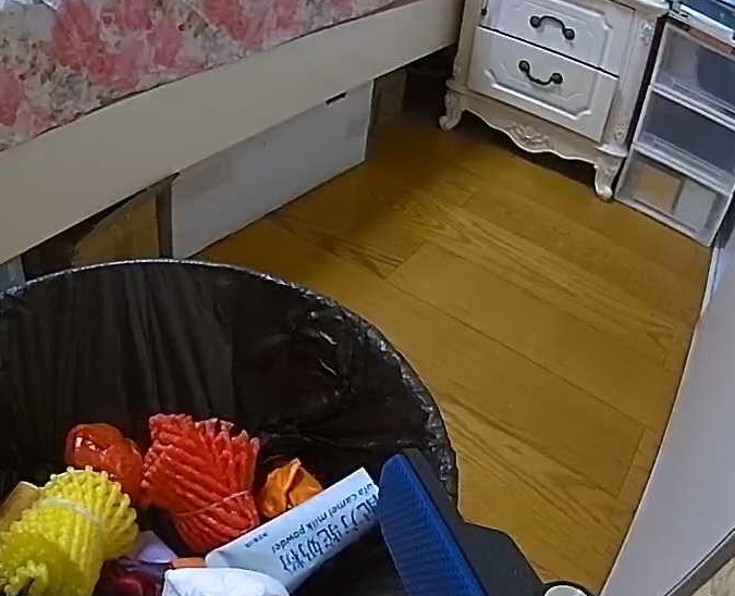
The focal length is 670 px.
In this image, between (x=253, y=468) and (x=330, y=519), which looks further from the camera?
(x=253, y=468)

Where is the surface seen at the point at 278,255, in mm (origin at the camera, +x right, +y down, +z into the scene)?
(-178, -86, 1334)

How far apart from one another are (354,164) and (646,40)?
2.731 feet

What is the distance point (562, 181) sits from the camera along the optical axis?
1806 millimetres

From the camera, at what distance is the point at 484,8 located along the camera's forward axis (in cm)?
165.8

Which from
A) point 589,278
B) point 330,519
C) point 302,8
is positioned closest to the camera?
point 330,519

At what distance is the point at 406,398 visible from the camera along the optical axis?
32.6 cm

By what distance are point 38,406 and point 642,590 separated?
655mm

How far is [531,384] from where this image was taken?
3.865 ft

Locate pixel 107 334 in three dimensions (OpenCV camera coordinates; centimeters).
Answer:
(-14.5, 2.1, 35.5)

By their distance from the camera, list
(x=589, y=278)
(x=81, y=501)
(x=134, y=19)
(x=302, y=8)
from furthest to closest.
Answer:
(x=589, y=278), (x=302, y=8), (x=134, y=19), (x=81, y=501)

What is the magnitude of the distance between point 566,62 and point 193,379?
1.554 metres

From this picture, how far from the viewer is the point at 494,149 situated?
6.130 ft

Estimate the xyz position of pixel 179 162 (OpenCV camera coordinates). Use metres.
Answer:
(-0.302, -0.223, 1.049)

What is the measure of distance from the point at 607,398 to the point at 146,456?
1031 mm

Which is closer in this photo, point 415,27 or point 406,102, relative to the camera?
point 415,27

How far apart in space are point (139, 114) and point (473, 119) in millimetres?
1305

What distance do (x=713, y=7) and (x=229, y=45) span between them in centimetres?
121.5

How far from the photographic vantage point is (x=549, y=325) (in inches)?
51.76

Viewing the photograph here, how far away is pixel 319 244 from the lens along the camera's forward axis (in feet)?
4.548

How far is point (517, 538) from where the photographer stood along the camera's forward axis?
3.033 ft

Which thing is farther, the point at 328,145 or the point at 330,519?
the point at 328,145

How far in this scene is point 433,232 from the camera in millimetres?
1493
